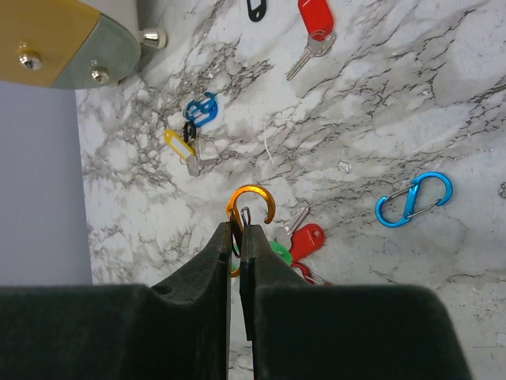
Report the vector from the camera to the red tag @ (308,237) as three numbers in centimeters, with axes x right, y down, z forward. 4.6, 3.9, 26.2
